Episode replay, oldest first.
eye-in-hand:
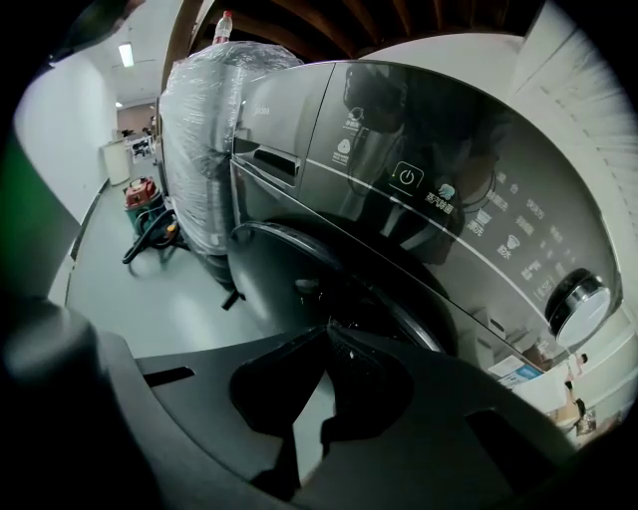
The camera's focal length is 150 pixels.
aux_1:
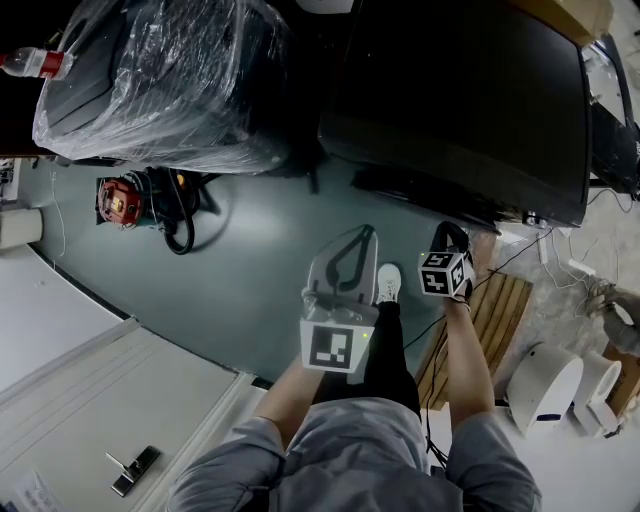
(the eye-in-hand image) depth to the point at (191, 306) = 61 centimeters
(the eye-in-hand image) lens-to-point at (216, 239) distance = 55 centimeters
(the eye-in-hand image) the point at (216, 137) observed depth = 35 centimeters
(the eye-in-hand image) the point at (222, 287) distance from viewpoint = 73 centimeters
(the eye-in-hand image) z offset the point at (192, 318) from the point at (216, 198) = 11 centimeters
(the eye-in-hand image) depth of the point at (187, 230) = 60 centimeters
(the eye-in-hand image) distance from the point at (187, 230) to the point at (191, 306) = 39 centimeters
